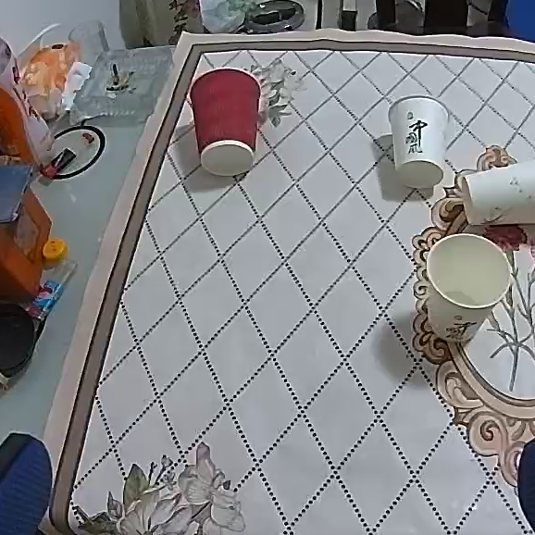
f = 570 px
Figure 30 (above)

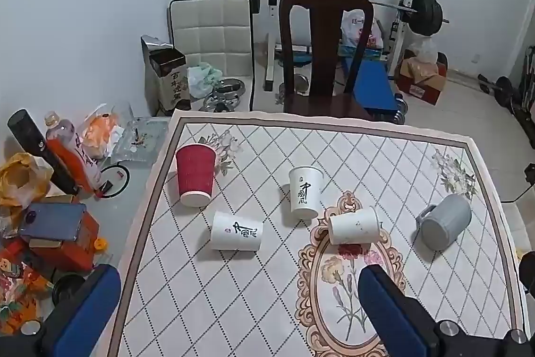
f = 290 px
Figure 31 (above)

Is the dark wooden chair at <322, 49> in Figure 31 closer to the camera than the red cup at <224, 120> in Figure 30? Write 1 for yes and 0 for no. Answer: 0
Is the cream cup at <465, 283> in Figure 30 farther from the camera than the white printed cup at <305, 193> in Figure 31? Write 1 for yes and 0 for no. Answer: 0
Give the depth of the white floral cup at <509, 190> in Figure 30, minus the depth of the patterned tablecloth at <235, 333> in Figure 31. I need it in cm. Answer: 10.1
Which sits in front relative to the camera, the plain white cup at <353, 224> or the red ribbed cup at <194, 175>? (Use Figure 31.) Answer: plain white cup
